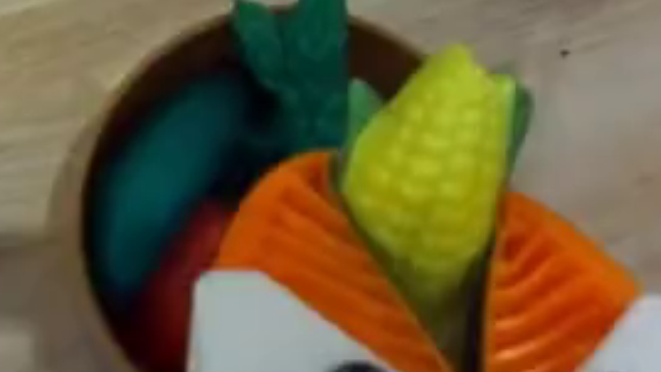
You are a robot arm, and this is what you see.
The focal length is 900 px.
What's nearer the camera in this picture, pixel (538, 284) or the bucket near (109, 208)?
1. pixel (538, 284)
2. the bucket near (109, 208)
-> 1.
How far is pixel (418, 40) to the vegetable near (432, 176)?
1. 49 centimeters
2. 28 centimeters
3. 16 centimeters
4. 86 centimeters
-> 2.
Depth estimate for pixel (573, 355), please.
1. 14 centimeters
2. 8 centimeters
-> 1.
